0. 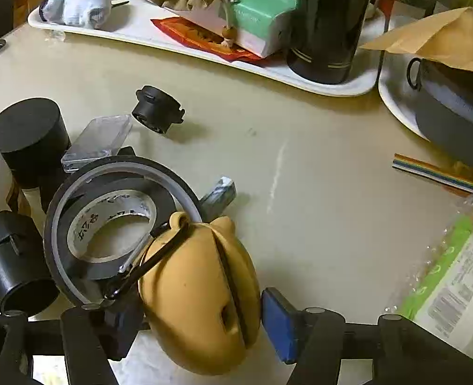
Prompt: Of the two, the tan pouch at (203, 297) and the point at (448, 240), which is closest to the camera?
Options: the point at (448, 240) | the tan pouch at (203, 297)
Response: the tan pouch at (203, 297)

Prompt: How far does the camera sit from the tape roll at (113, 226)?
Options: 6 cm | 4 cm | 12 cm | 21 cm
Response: 21 cm

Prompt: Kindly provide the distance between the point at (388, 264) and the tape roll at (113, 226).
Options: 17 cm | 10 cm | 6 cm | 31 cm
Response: 17 cm

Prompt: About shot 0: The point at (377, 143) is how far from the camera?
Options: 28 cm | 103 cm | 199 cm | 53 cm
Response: 28 cm

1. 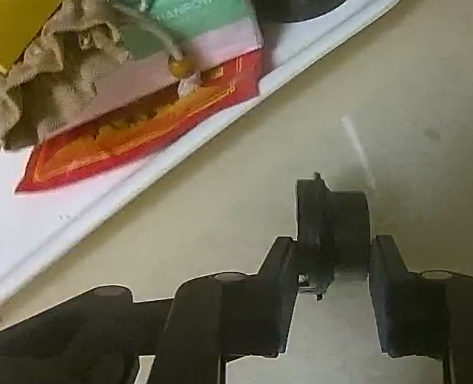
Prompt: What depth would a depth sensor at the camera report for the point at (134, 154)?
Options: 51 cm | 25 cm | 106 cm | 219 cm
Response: 25 cm

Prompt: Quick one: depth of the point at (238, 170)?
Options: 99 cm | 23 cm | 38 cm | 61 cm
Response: 23 cm

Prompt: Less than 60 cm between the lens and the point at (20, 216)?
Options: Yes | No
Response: Yes

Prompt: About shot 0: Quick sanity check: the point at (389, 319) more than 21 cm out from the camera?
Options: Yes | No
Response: No

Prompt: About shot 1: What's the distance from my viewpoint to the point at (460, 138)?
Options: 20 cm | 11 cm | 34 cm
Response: 20 cm

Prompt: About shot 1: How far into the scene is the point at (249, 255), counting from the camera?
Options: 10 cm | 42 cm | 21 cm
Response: 21 cm

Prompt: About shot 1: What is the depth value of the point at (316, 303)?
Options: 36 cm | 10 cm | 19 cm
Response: 19 cm

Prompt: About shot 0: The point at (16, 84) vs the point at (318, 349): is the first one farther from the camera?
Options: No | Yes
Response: Yes

